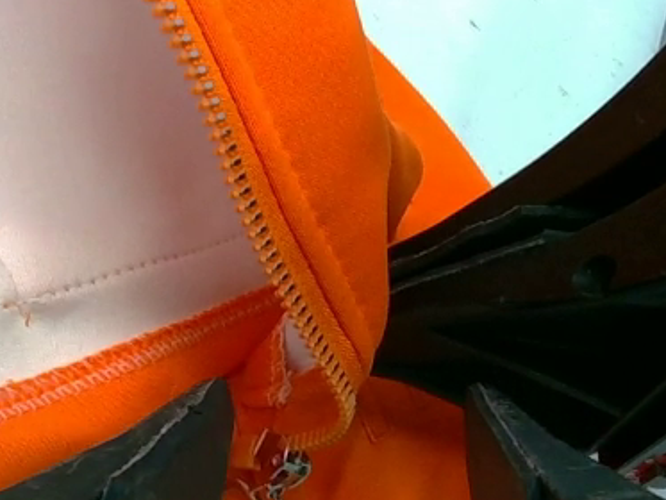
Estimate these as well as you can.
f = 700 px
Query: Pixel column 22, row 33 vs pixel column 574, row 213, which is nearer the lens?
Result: pixel column 574, row 213
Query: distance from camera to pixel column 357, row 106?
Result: 128 mm
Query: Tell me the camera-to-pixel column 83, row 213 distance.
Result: 181 mm
